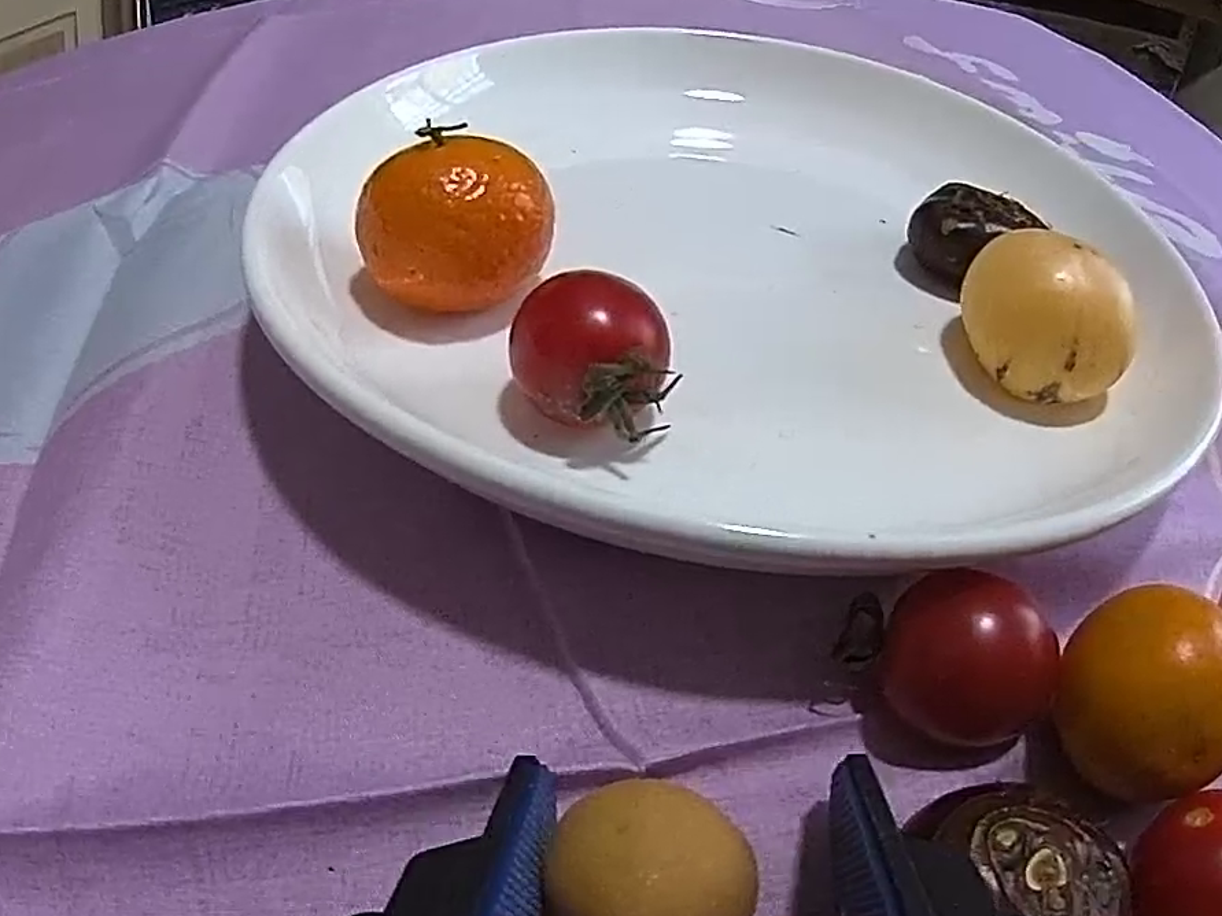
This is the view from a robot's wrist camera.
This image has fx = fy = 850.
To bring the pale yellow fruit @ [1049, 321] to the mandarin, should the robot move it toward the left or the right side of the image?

left

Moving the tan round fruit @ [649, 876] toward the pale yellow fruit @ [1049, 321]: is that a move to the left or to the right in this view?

right

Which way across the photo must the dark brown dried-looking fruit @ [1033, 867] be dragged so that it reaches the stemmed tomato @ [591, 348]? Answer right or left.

left

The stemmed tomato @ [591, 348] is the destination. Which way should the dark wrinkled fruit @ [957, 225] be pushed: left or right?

left

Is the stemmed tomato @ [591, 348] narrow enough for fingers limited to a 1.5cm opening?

no

